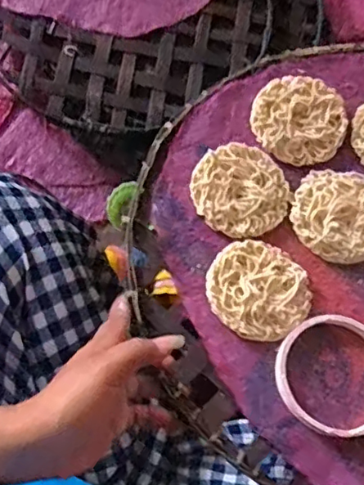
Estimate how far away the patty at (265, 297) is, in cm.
44.2
